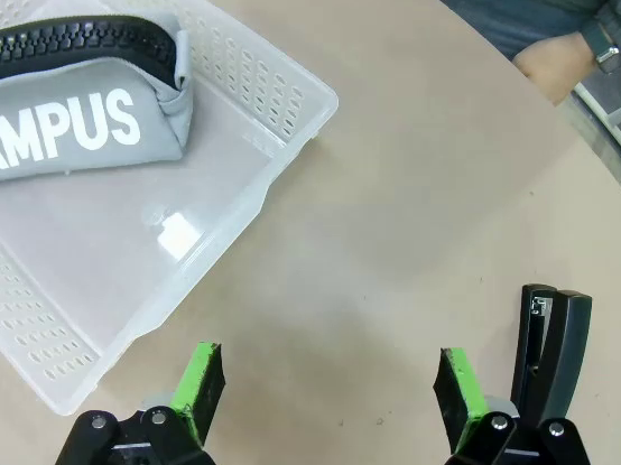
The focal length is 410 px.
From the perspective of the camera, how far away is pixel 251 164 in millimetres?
262

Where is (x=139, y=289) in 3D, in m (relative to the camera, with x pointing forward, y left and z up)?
(0.248, 0.111, -0.037)

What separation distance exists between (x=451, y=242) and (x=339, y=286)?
0.08 meters

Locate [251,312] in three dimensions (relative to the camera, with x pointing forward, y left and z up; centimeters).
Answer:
(25.1, 3.7, -5.0)

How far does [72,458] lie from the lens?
0.240 ft

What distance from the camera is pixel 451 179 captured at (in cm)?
26.6

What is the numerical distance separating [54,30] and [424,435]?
0.31m

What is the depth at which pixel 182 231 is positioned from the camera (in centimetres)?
25.5

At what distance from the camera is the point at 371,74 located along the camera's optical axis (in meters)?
0.28

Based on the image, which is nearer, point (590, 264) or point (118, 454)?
point (118, 454)

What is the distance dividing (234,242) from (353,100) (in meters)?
0.13

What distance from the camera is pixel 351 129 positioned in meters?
0.27

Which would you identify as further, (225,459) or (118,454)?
(225,459)

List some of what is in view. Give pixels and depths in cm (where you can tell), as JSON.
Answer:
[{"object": "basket", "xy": [272, 167]}, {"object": "black stapler", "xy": [552, 350], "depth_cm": 22.4}]

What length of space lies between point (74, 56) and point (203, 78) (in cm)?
12.4

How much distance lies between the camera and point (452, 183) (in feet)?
0.87

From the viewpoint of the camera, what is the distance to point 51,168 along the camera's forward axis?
0.24m
